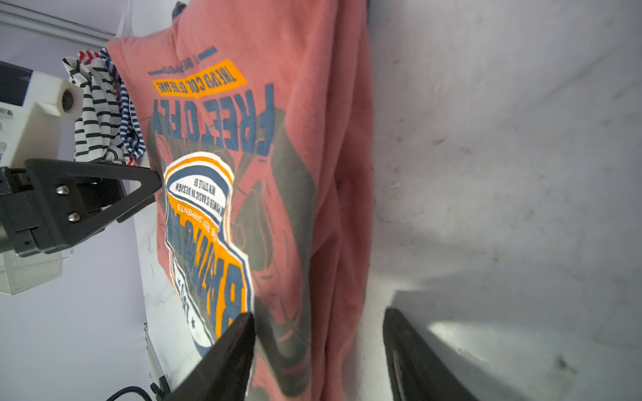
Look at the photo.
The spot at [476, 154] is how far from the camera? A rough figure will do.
Maybe 3 in.
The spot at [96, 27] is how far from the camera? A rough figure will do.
Maybe 20 in.
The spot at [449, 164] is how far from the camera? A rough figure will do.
Maybe 3 in.
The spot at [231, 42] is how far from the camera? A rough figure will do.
Maybe 4 in.
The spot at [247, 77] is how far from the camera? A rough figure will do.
Maybe 4 in.
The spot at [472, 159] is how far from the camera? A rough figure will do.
Maybe 3 in.
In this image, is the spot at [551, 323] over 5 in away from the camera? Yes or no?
No.
